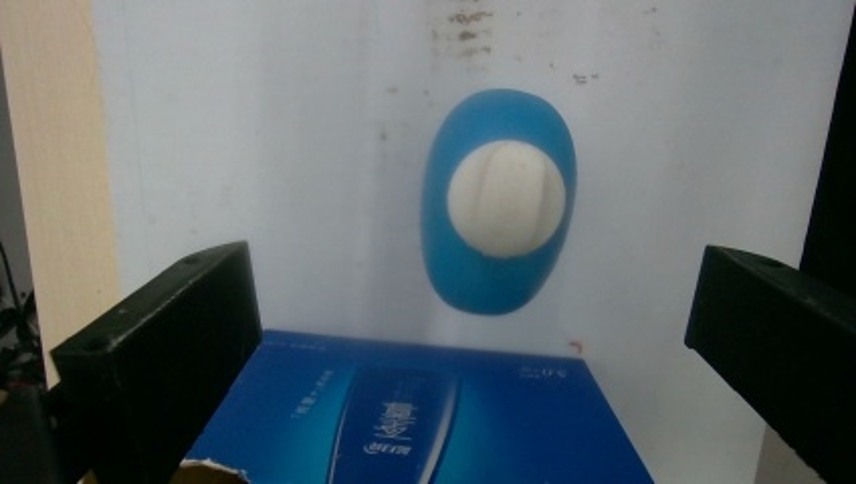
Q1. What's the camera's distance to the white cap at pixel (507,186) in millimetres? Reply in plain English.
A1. Close to 112 mm.

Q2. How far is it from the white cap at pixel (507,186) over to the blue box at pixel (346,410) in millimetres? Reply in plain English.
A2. That's roughly 173 mm.

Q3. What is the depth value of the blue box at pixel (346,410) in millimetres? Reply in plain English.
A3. 234 mm, roughly.

